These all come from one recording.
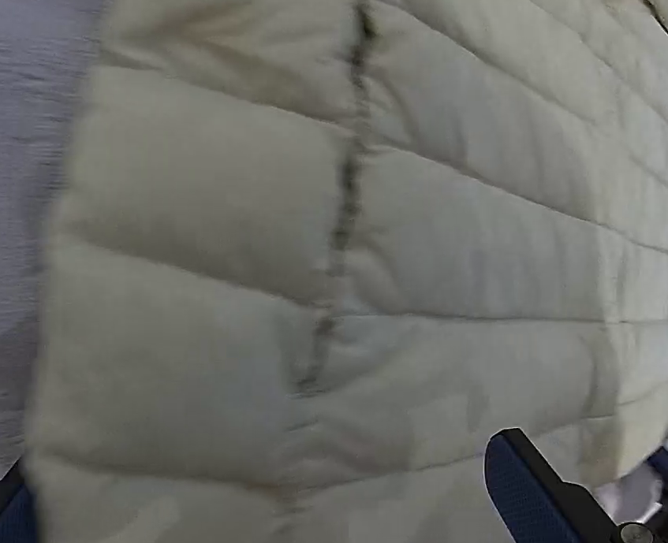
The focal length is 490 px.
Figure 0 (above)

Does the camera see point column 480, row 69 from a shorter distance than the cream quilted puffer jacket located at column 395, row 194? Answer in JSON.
{"estimate": false}
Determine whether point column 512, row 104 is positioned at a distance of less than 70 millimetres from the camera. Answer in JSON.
{"estimate": false}
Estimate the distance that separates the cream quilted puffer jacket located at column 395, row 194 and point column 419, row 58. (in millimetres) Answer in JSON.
{"estimate_mm": 40}
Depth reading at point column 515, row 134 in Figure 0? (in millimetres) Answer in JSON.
{"estimate_mm": 147}
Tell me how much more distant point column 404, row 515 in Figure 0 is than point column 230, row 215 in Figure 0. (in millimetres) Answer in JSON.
{"estimate_mm": 30}
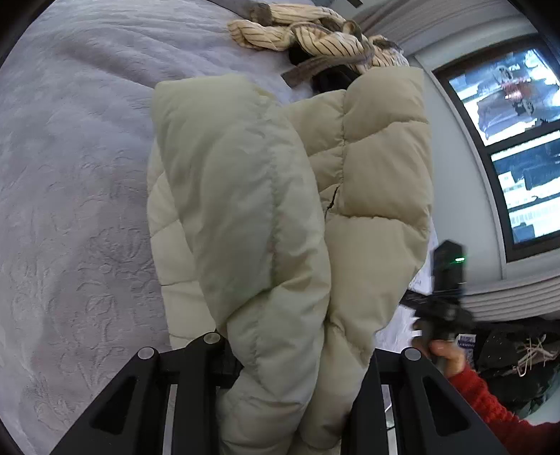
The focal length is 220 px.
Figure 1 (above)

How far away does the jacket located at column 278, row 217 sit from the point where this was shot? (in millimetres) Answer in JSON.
{"estimate_mm": 65}
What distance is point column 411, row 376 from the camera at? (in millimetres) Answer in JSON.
{"estimate_mm": 53}
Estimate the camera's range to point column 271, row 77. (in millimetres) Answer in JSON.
{"estimate_mm": 386}
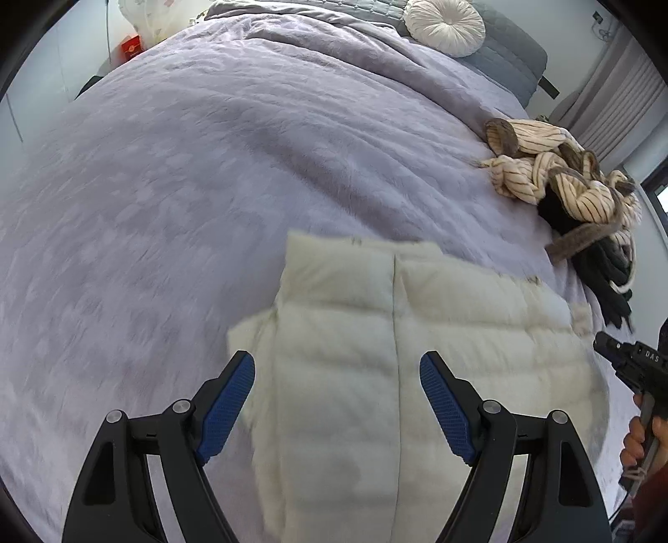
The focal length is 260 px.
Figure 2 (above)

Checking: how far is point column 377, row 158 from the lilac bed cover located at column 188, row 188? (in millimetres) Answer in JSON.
{"estimate_mm": 218}
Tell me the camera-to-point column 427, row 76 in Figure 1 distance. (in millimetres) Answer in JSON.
{"estimate_mm": 940}
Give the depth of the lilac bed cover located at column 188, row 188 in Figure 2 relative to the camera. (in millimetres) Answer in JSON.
{"estimate_mm": 217}
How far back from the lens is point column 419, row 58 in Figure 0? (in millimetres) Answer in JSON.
{"estimate_mm": 121}
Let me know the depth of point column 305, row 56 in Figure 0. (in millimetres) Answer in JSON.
{"estimate_mm": 103}
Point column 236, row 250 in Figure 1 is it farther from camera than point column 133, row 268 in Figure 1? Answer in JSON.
{"estimate": false}
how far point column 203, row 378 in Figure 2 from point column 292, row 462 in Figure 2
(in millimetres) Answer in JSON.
{"estimate_mm": 90}
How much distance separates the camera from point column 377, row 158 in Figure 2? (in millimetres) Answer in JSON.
{"estimate_mm": 282}
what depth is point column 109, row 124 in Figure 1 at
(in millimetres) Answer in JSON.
{"estimate_mm": 180}
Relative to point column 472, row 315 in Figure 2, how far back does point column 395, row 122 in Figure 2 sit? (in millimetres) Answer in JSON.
{"estimate_mm": 211}
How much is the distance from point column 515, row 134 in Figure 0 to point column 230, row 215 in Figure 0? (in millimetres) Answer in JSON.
{"estimate_mm": 102}
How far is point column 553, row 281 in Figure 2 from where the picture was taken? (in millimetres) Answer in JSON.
{"estimate_mm": 315}
